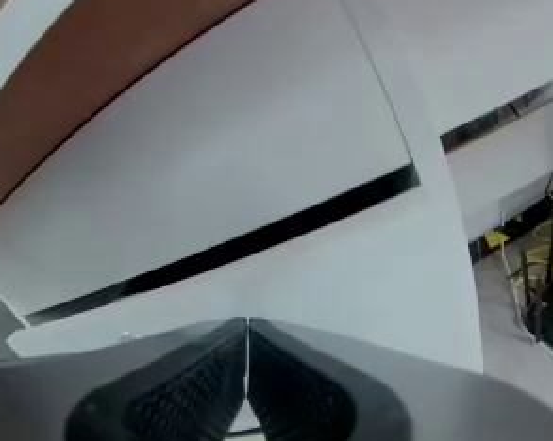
Now determine: the surface at (399, 174) or the surface at (484, 274), which is farther from the camera?
Answer: the surface at (484, 274)
Give me the range from the camera to the surface at (197, 230). Round it. Write numbers in words.
Answer: twelve centimetres
The surface at (395, 227): less than 20 centimetres from camera? (Y/N)
Answer: Y
